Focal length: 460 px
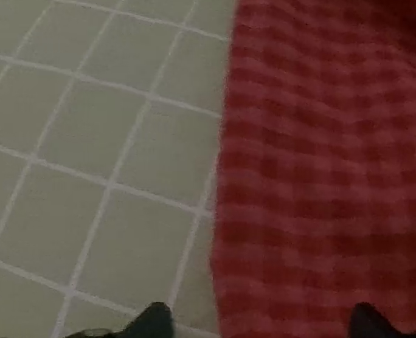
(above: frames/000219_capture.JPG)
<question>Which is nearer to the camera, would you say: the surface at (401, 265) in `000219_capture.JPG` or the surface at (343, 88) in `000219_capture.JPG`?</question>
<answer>The surface at (401, 265) in `000219_capture.JPG`</answer>
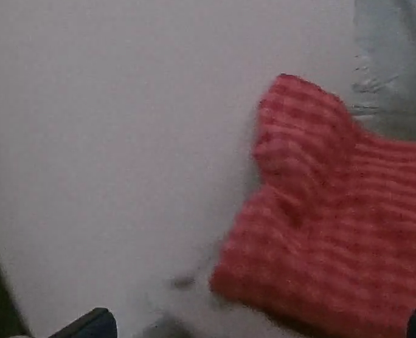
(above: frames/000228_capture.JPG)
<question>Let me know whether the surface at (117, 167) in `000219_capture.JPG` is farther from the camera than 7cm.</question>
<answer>Yep</answer>
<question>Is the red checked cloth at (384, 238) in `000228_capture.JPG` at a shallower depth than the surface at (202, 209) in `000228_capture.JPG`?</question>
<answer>Yep</answer>
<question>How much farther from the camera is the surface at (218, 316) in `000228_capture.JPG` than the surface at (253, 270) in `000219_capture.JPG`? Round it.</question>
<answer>13cm</answer>
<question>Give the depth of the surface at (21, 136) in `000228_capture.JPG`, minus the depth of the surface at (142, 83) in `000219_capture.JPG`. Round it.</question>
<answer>5cm</answer>
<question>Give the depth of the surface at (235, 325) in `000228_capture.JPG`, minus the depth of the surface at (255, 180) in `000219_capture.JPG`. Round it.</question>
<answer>10cm</answer>
